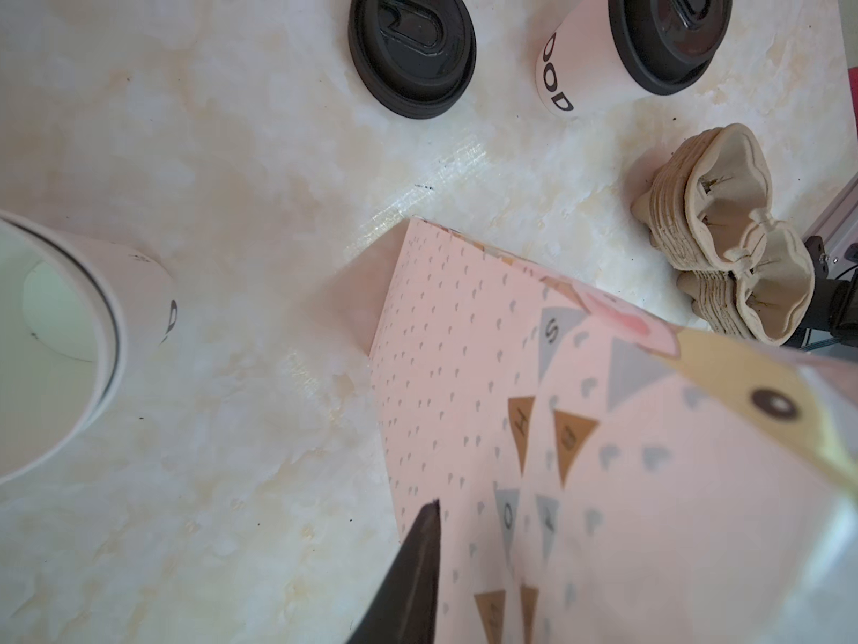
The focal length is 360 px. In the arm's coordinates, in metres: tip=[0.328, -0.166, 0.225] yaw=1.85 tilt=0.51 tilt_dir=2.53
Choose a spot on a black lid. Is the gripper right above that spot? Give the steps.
Black lid: pixel (667, 34)
Spot straight below the gripper: (475, 512)
Offset right in the picture ≈ 0.158 m
Offset up in the picture ≈ 0.181 m
Picture right, in the arm's axes = (cos(yaw), sin(yaw)) = (cos(1.85), sin(1.85)) = (-0.276, 0.961)
Picture up, in the arm's axes = (-sin(yaw), cos(yaw)) = (-0.961, -0.276)
Move = offset right * picture right + offset up * picture up = 0.158 * (-0.276, 0.961) + 0.181 * (-0.961, -0.276) = (-0.218, 0.102) m
New position = tip + move = (0.328, -0.166) + (-0.218, 0.102) = (0.110, -0.064) m
Length of the move = sqrt((-0.218)^2 + 0.102^2) = 0.241 m
Lined up (within 0.02 m)? 0.241 >= 0.02, so no
